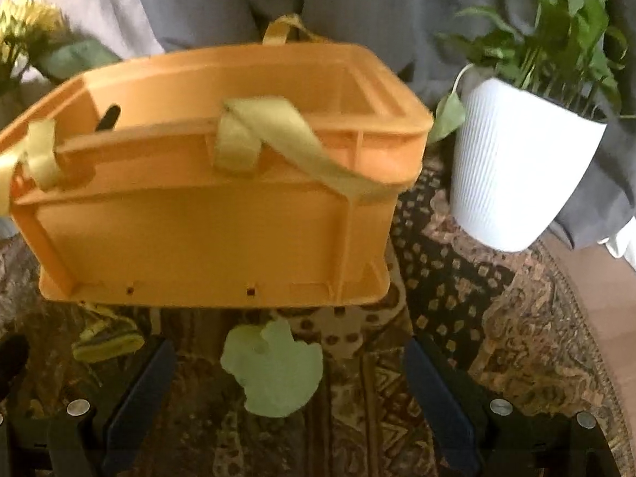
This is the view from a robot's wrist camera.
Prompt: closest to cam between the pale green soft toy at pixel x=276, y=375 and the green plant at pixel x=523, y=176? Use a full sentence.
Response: Comparing the pale green soft toy at pixel x=276, y=375 with the green plant at pixel x=523, y=176, the nearer to the camera is the pale green soft toy.

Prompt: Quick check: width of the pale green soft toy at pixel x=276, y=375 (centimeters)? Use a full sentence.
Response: The pale green soft toy at pixel x=276, y=375 measures 4.7 centimeters across.

